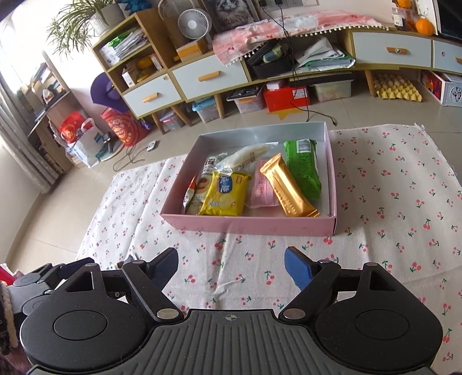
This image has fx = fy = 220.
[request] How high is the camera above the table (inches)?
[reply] 10.0
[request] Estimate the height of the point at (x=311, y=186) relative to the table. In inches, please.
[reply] 1.2
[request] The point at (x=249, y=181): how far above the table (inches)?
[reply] 0.9
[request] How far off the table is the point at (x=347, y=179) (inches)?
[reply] 0.0
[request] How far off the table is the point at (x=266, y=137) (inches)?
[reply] 0.7
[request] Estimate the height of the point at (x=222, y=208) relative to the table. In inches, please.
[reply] 1.6
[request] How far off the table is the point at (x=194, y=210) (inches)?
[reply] 1.1
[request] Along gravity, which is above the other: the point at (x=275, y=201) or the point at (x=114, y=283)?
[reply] point at (x=114, y=283)
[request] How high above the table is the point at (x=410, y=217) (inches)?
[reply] 0.0
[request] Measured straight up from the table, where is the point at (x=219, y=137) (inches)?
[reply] 1.3
